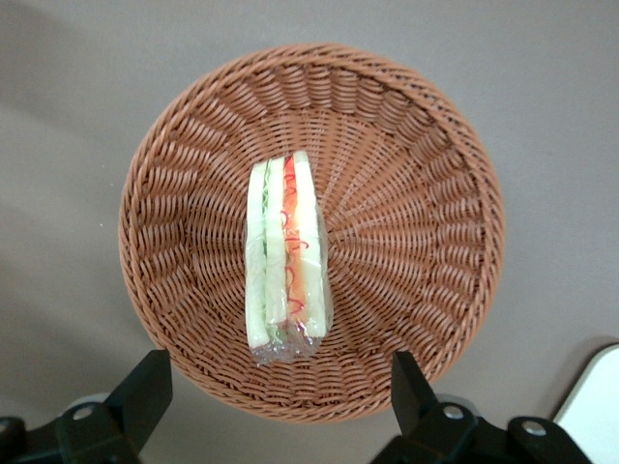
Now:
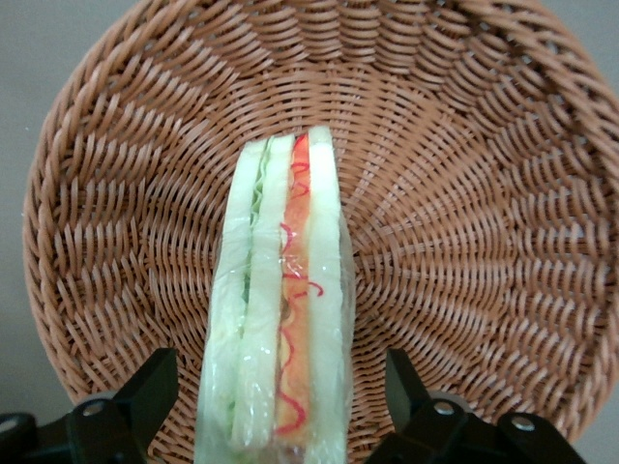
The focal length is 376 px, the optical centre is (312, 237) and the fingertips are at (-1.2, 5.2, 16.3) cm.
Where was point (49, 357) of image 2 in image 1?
[137, 312]
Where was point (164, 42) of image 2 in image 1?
[202, 108]
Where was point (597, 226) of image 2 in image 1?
[473, 199]
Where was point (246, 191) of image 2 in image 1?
[258, 194]
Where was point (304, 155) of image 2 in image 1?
[291, 169]
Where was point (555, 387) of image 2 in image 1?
[462, 303]
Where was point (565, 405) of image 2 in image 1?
[467, 312]
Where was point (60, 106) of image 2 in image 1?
[141, 151]
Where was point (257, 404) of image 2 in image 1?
[278, 302]
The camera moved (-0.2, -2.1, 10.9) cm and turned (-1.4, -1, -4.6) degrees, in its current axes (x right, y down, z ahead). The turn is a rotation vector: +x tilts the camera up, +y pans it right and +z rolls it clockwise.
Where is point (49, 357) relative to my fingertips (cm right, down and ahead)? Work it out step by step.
In image 1: (137, 312)
Lens distortion: small
Corrected for the turn = (137, 312) rotated by (1.4, 1, 4.6) degrees = (141, 288)
Parallax in x = 141 − 49 = 92 px
Pixels from centre = 141 − 312 = -171 px
Depth = (focal length × move right − pixels from centre × move ahead) / parallax = (376 × (-0.2) − (-171) × 10.9) / 92 = (-75.2 − (-1863.9)) / 92 = 1788.7 / 92 = 19.4 cm
Right of the camera = (x − centre x) × depth / focal length = (49 − 312) × 19.4 / 376 = -13.6 cm
Down from the camera = (y − centre y) × depth / focal length = (357 − 237) × 19.4 / 376 = 6.2 cm
From the fingertips = (right, down, depth) − fingertips = (-13.6, 6.2, 19.4) − (-1.2, 5.2, 16.3) = (-12.4, 1.0, 3.1) cm
If I closed now, would that point be between the fingertips? no
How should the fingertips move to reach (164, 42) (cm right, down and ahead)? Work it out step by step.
In image 1: (202, 108)
Lens distortion: small
Corrected for the turn = (202, 108) rotated by (1.4, 1, 4.6) degrees = (219, 90)
Parallax in x = 219 − 164 = 55 px
Pixels from centre = 219 − 312 = -93 px
Depth = (focal length × move right − pixels from centre × move ahead) / parallax = (376 × (-0.2) − (-93) × 10.9) / 55 = (-75.2 − (-1013.7)) / 55 = 938.5 / 55 = 17.1 cm
Right of the camera = (x − centre x) × depth / focal length = (164 − 312) × 17.1 / 376 = -6.7 cm
Down from the camera = (y − centre y) × depth / focal length = (42 − 237) × 17.1 / 376 = -8.9 cm
From the fingertips = (right, down, depth) − fingertips = (-6.7, -8.9, 17.1) − (-1.2, 5.2, 16.3) = (-5.5, -14.1, 0.8) cm
If I closed now, would that point be between the fingertips? no
